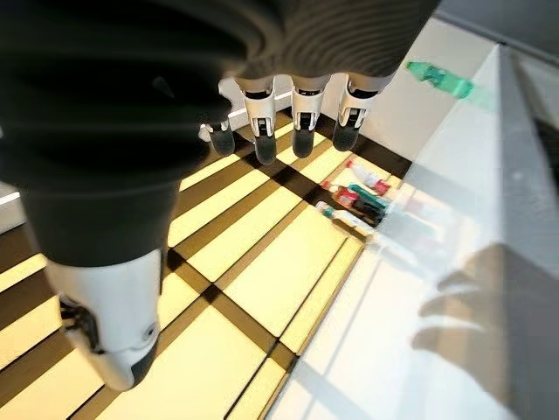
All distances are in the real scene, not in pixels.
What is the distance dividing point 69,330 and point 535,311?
187 mm

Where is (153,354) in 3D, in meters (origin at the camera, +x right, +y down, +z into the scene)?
(-0.033, 0.039, 0.082)

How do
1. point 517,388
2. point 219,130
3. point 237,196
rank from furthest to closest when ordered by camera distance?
point 237,196 → point 219,130 → point 517,388

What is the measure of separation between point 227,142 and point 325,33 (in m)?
0.109

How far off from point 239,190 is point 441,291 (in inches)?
28.11

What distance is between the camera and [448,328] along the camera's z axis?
17.5 centimetres

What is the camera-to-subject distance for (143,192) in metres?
0.059

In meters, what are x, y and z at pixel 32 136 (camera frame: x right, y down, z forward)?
(-0.042, -0.016, 0.050)

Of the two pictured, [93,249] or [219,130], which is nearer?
[93,249]

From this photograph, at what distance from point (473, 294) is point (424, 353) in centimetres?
5.0

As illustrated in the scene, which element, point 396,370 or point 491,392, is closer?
point 491,392

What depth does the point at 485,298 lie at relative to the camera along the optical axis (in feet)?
0.524

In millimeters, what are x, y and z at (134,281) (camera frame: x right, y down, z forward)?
(-33, 14, 69)

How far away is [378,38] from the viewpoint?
80mm

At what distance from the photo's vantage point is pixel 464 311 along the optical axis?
0.171 metres

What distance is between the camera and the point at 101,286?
0.215 feet

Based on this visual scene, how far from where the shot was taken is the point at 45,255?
0.063 m

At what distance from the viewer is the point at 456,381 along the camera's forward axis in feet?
0.471

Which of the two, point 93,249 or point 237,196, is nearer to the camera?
point 93,249

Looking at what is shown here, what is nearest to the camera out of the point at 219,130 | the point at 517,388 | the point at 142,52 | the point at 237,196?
the point at 142,52

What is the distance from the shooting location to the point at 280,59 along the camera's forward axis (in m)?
0.082

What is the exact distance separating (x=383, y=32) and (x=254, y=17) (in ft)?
0.139

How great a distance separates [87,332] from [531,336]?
17.3 cm
